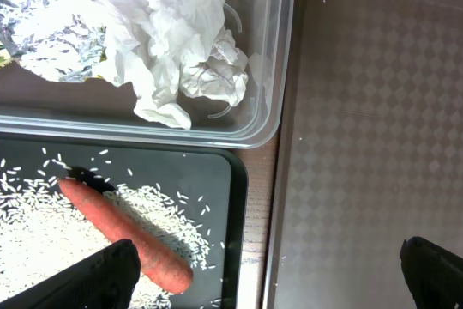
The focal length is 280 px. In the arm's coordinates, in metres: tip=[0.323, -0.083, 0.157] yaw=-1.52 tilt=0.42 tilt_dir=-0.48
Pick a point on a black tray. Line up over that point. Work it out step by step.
Black tray: at (200, 172)
Spot straight below the gripper: (226, 174)
Offset right in the image ≈ -0.024 m
Offset up in the image ≈ 0.003 m
Image right, in the arm's axes = (cos(yaw), sin(yaw)) = (cos(-1.52), sin(-1.52)) = (0.051, -0.999)
Image up, in the arm's axes = (-sin(yaw), cos(yaw)) = (0.999, 0.051)
Move = offset right · image right + offset up · image up = -0.024 · (0.051, -0.999) + 0.003 · (0.999, 0.051) = (0.002, 0.024) m
New position = tip + move = (0.323, -0.083) + (0.002, 0.024) = (0.325, -0.059) m
Length of the move = √(0.002² + 0.024²) = 0.024 m
Lined up before moving (within 0.02 m)? 0.024 ≥ 0.02, so no
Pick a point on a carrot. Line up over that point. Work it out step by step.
Carrot: at (165, 267)
Spot straight below the gripper: (226, 174)
Offset right in the image ≈ -0.052 m
Offset up in the image ≈ -0.070 m
Image right, in the arm's axes = (cos(yaw), sin(yaw)) = (cos(-1.52), sin(-1.52)) = (0.051, -0.999)
Image up, in the arm's axes = (-sin(yaw), cos(yaw)) = (0.999, 0.051)
Move = offset right · image right + offset up · image up = -0.052 · (0.051, -0.999) + (-0.070) · (0.999, 0.051) = (-0.073, 0.048) m
New position = tip + move = (0.323, -0.083) + (-0.073, 0.048) = (0.250, -0.035) m
Length of the move = √((-0.073)² + 0.048²) = 0.087 m
Lined up before moving (within 0.02 m)? 0.087 ≥ 0.02, so no
